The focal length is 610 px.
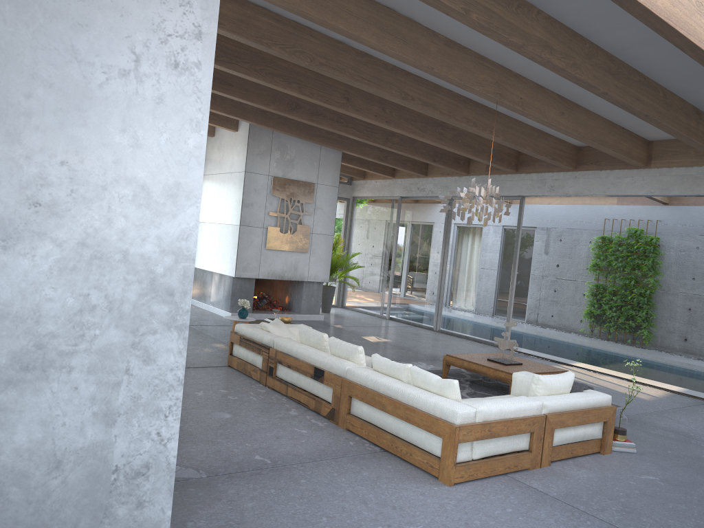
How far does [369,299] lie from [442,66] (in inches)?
325

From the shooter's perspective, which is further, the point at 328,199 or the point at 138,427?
the point at 328,199

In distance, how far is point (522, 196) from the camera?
10726mm

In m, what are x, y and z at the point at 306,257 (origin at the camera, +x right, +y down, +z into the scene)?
(-0.89, -0.13, 11.85)

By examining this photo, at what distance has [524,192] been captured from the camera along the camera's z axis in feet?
34.8

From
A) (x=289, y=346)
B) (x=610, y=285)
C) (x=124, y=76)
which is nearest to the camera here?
(x=124, y=76)

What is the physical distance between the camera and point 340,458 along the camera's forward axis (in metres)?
4.55

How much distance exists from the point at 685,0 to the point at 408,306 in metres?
9.08

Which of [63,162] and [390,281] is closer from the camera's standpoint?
[63,162]

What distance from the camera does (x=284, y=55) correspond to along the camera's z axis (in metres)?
6.67

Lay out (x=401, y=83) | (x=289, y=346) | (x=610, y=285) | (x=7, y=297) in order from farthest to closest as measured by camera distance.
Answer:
(x=610, y=285) → (x=401, y=83) → (x=289, y=346) → (x=7, y=297)

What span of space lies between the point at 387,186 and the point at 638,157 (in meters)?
6.04

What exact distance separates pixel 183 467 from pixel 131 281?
2.49 m

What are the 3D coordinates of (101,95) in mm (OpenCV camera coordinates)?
(-764, -512, 1859)

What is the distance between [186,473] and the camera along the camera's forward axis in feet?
13.0

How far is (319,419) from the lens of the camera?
5.43 meters

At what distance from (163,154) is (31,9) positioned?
0.53 m

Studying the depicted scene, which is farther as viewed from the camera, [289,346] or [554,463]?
[289,346]

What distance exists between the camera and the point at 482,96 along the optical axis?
693cm

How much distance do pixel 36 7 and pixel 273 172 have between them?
31.5 feet

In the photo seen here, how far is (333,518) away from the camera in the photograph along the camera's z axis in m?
3.53

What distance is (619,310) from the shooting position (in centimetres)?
1336

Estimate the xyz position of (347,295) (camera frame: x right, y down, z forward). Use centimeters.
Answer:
(-11, 78, 1484)
